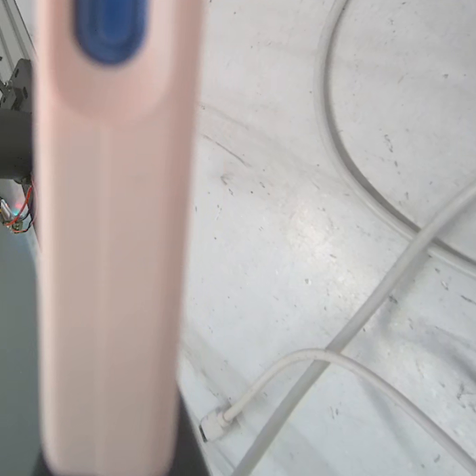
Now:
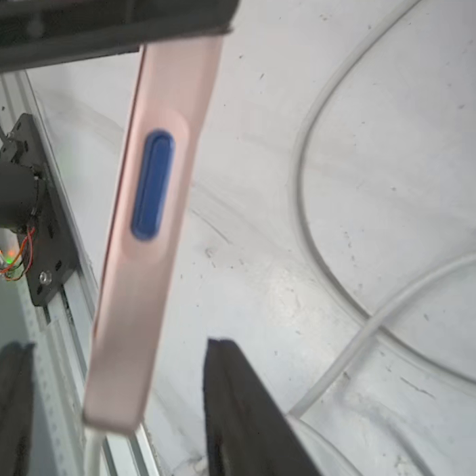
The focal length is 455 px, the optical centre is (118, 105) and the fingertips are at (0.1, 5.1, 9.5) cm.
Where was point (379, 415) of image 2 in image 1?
[436, 341]
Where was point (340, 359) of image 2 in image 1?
[385, 282]
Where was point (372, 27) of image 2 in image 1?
out of view
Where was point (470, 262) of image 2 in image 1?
out of view
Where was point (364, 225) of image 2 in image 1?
[409, 123]
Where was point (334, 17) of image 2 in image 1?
out of view
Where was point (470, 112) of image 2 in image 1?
out of view
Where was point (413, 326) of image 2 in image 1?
out of view
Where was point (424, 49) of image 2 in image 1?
out of view
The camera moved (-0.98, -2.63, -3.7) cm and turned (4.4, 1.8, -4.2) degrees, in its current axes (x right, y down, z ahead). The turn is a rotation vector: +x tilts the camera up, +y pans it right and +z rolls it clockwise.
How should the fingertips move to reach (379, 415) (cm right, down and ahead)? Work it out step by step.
Same point in image 1: (436, 341)
Lens distortion: small
Corrected for the turn = (436, 341) rotated by (-4.4, -1.8, 4.2) degrees = (409, 405)
Shift in x = 409 - 379 = 30 px
Pixels from centre = 409 - 118 = 291 px
Depth = (focal length × move right - pixels from centre × move ahead) / shift = (455 × (-0.98) - 291 × (-3.7)) / 30 = (-445.9 - (-1076.7)) / 30 = 630.8 / 30 = 21.0 cm
Right of the camera ≈ 12.1 cm
Down from the camera ≈ 13.3 cm
From the fingertips = (right, down, depth) - fingertips = (12.1, 13.3, 21.0) - (0.1, 5.1, 9.5) = (12.0, 8.2, 11.5) cm
Between the fingers? no
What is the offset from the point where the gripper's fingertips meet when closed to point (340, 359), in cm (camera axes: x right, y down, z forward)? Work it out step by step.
Same point in image 1: (385, 282)
Lens distortion: small, but non-square pixels can throw off triangulation
Depth ≈ 22.0 cm
Right of the camera ≈ 10.8 cm
Down from the camera ≈ 11.5 cm
From the fingertips = (right, down, depth) - fingertips = (10.8, 11.5, 22.0) - (0.1, 5.1, 9.5) = (10.7, 6.4, 12.5) cm
Between the fingers? no
